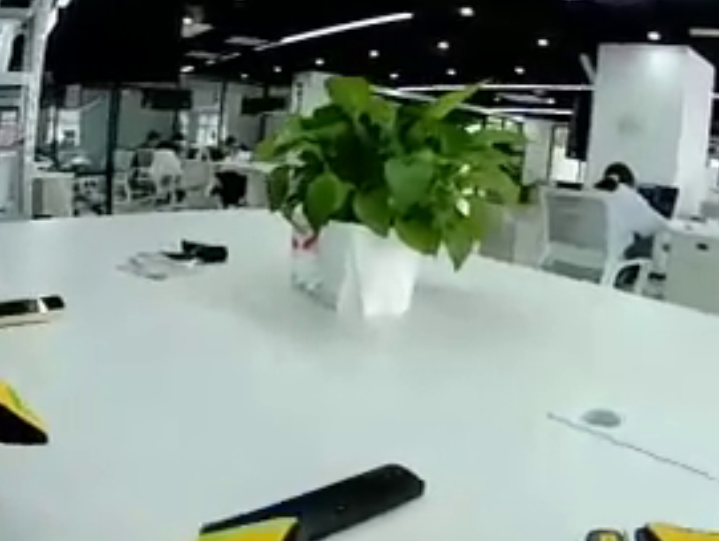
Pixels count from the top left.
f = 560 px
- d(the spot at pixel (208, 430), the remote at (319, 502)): 146 mm
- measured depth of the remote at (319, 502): 325 mm
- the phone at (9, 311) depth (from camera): 651 mm
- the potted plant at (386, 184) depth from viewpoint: 692 mm
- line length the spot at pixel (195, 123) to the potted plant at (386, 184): 5602 mm
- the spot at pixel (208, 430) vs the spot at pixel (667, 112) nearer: The spot at pixel (208, 430)
